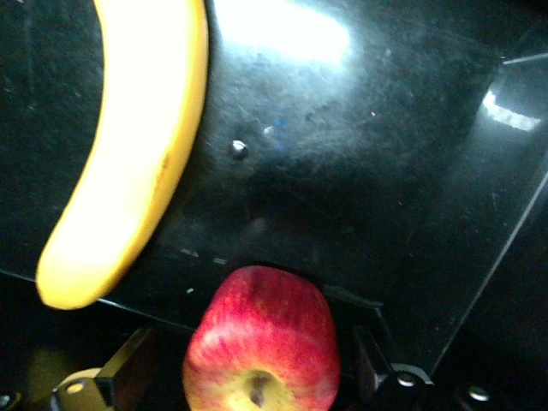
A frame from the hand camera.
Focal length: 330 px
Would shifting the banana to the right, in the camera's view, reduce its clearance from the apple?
Yes.

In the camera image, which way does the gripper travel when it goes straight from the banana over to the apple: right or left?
Right.

